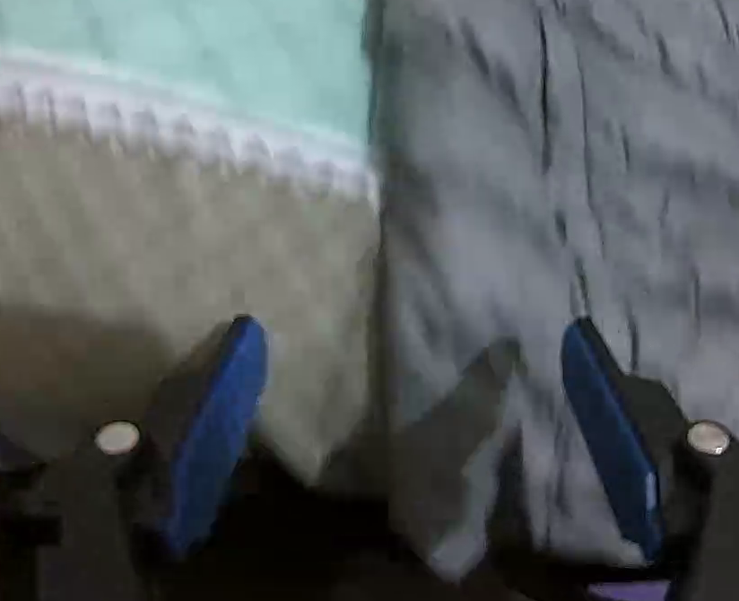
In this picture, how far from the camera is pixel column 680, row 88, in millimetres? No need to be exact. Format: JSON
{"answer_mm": 199}

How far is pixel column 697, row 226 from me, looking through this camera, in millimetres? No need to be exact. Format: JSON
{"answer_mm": 191}

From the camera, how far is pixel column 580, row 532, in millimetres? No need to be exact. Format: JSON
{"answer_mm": 147}

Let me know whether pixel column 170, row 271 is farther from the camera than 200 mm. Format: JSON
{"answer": false}

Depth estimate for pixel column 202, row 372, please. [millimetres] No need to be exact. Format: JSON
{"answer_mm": 92}

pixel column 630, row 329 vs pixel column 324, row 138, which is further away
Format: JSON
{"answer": "pixel column 630, row 329"}

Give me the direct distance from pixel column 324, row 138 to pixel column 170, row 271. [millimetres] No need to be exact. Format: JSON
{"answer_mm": 48}

